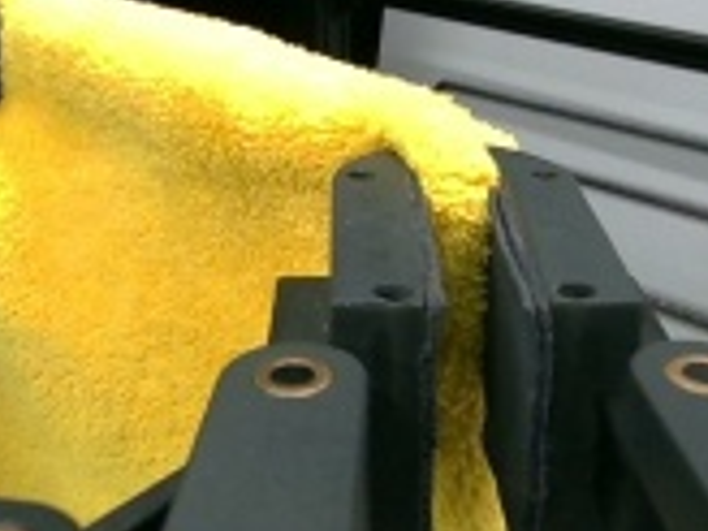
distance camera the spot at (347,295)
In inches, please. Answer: 3.1
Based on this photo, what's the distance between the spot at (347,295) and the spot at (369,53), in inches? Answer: 59.7
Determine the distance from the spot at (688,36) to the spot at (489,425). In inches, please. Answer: 43.3
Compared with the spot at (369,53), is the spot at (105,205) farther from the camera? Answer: no
